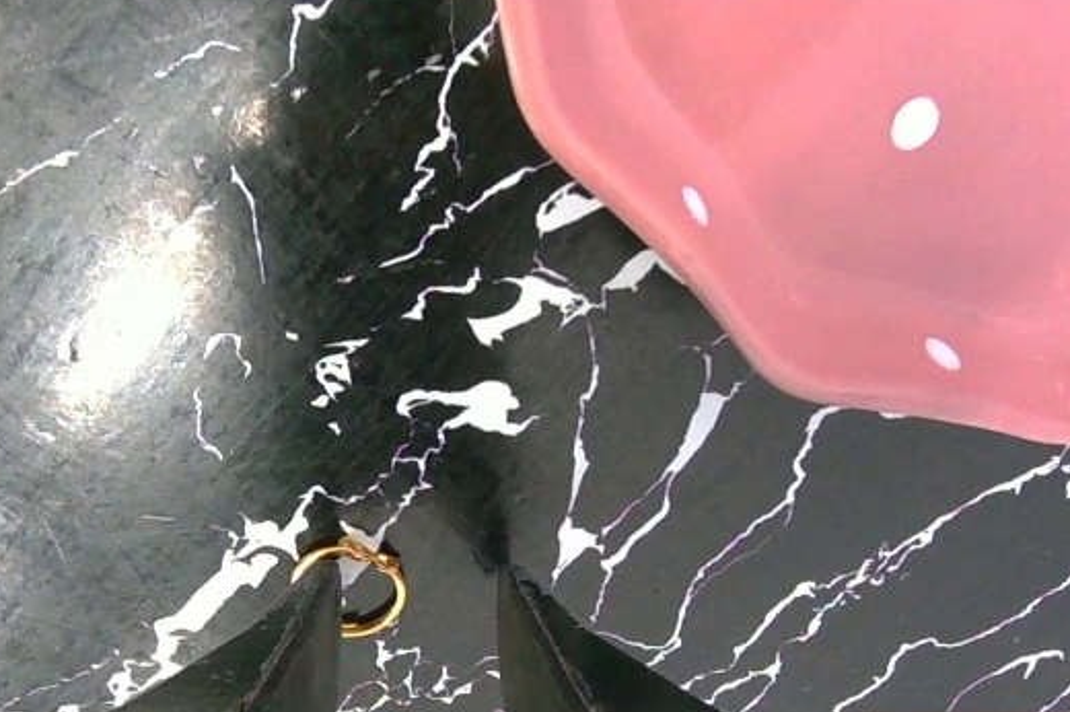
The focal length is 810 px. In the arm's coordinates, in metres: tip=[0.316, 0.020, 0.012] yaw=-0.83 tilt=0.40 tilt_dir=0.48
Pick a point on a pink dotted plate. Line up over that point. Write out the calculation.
Pink dotted plate: pixel (830, 178)
Where the gripper would land: (413, 565)
Gap right in the image ≈ 0.060 m
Gap up in the image ≈ 0.070 m
Image right, in the arm's axes = (cos(yaw), sin(yaw)) = (cos(-0.83), sin(-0.83)) = (0.675, -0.738)
Image up, in the arm's axes = (-sin(yaw), cos(yaw)) = (0.738, 0.675)
Move = gap right × image right + gap up × image up = 0.060 × (0.675, -0.738) + 0.070 × (0.738, 0.675) = (0.092, 0.003) m
New position = tip + move = (0.316, 0.020) + (0.092, 0.003) = (0.408, 0.023) m
Distance to move = √(0.092² + 0.003²) = 0.092 m
Lined up already (within 0.02 m)? 0.092 ≥ 0.02, so no
